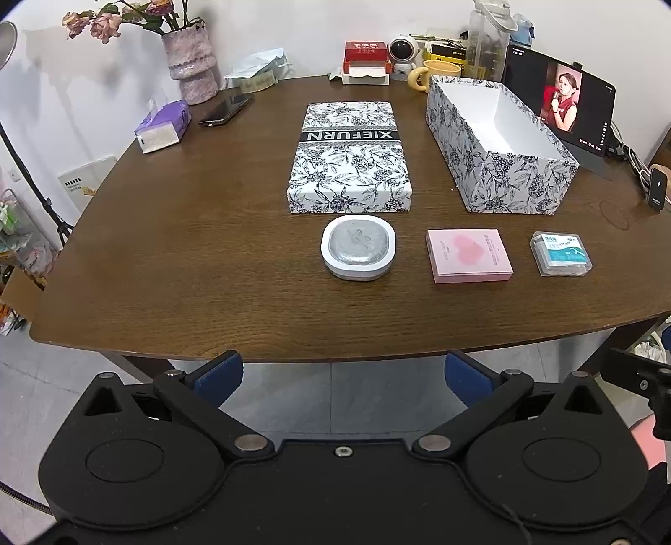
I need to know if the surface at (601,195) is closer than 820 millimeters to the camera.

Yep.

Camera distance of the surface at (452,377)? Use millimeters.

126 millimeters.

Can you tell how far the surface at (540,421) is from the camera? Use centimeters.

5.9 centimeters.

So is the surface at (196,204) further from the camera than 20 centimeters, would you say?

Yep.

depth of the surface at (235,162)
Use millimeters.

502 millimeters.

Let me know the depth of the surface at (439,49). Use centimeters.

62.9 centimeters.

